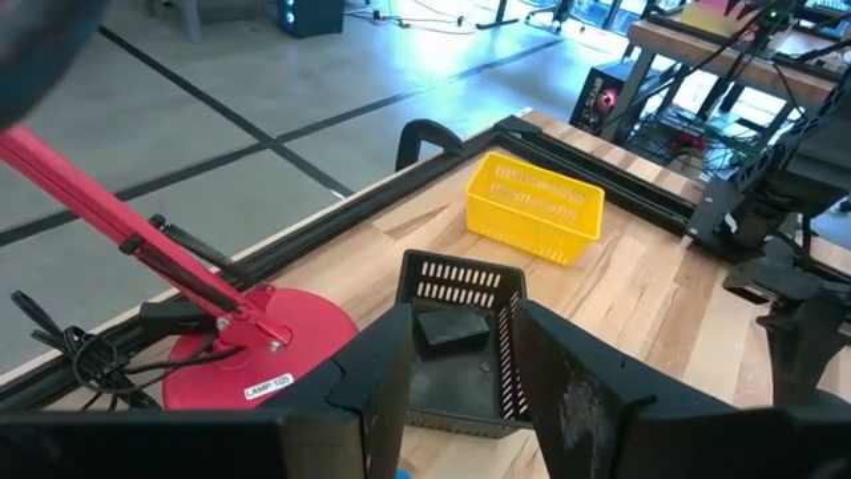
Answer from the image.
Operator: how long the black tray in real life
In mm, please. Use a full sentence.
Robot: End to end, the black tray spans about 60 mm.
Operator: Compute the depth of the black tray in camera coordinates. In mm, please. Use a full sentence.
Robot: The range from the camera to the black tray is 378 mm.
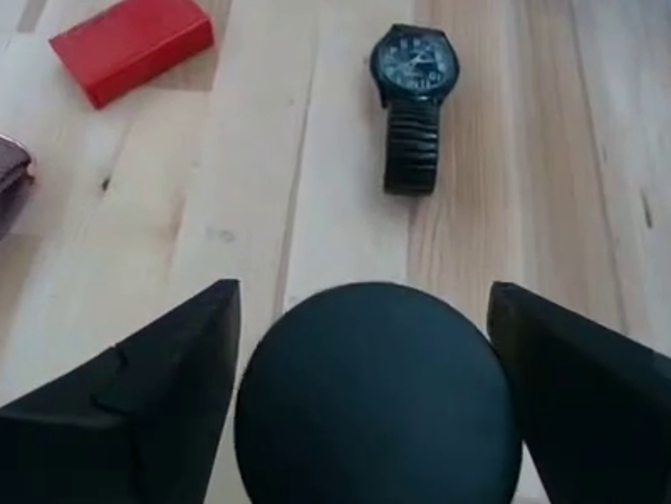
Operator: how long the red block in real life
In mm, please. Use a full sentence.
Robot: End to end, the red block spans about 62 mm.
Operator: Compute the depth of the black watch in camera coordinates. In mm, please. Use a full sentence.
Robot: The range from the camera to the black watch is 213 mm.
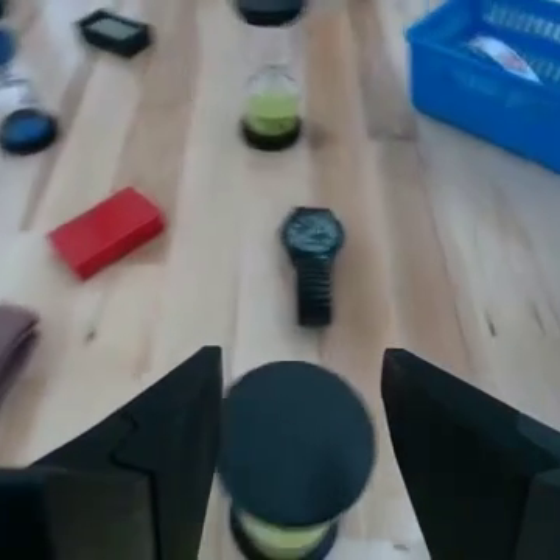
Operator: Compute the depth of the black watch in camera coordinates. In mm, please. Use a full sentence.
Robot: The range from the camera to the black watch is 278 mm.
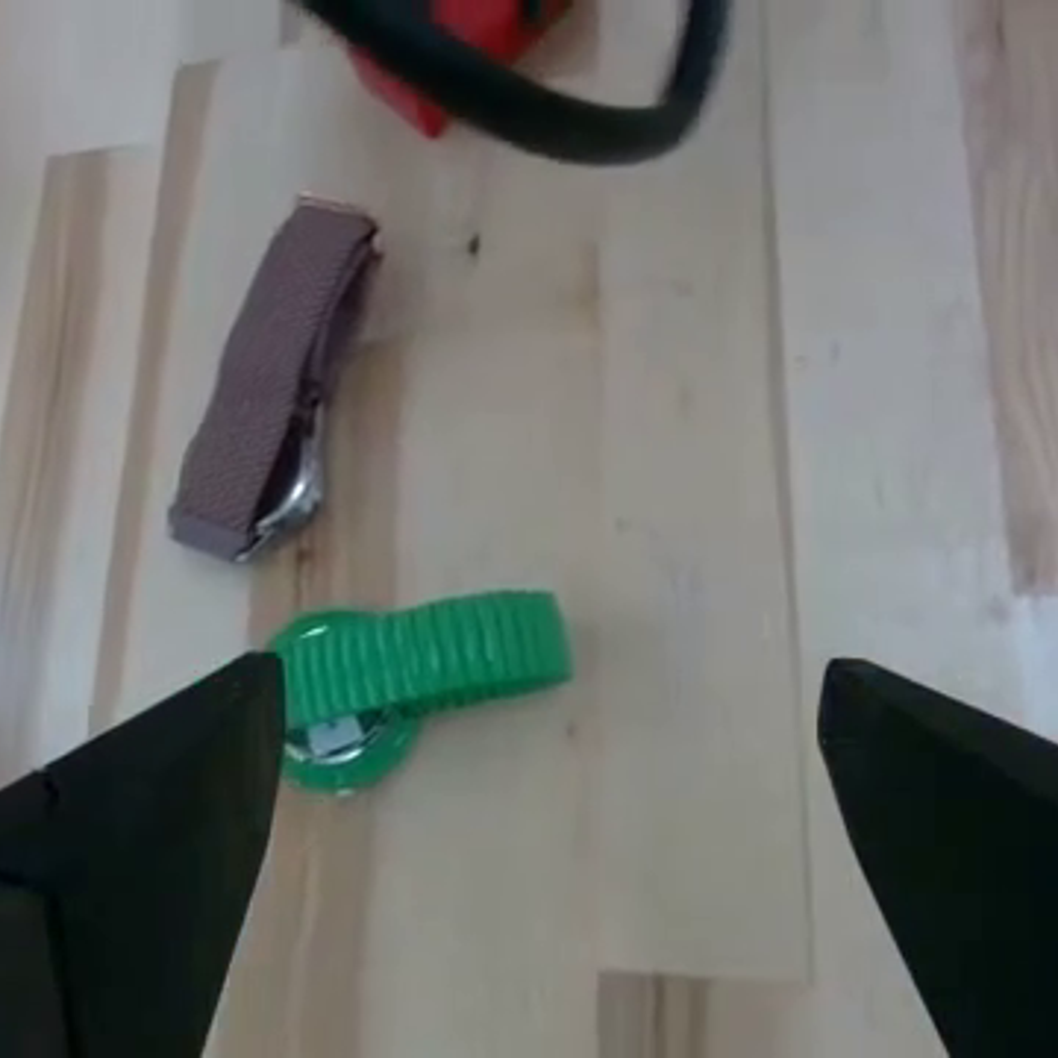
Operator: Compute the depth of the silvery clip in camera coordinates. In mm, please. Use a full sentence.
Robot: The range from the camera to the silvery clip is 235 mm.
